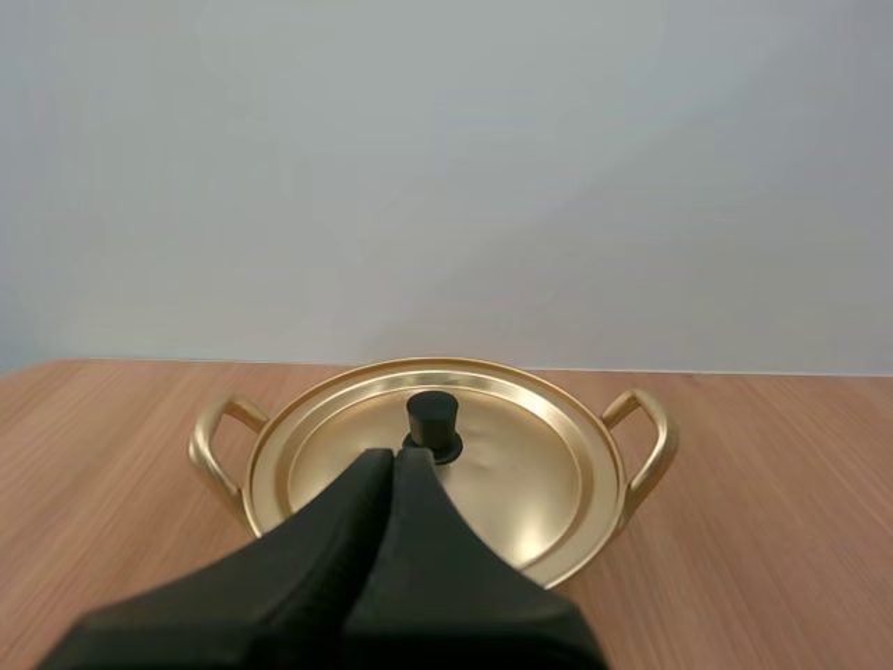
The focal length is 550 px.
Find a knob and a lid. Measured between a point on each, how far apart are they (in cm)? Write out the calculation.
Knob: pixel (431, 420), depth ~ 23.1 cm
Lid: pixel (539, 475), depth ~ 24.2 cm
Difference across the image ~ 5.4 cm
Depth difference = 24.2 - 23.1 = 1.1 cm
Straight-line distance = sqrt(difference across the image**2 + depth difference**2) = sqrt(5.4**2 + 1.1**2) = 5.5 cm
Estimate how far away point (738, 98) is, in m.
0.355
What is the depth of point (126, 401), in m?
0.394
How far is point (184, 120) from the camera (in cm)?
35.6
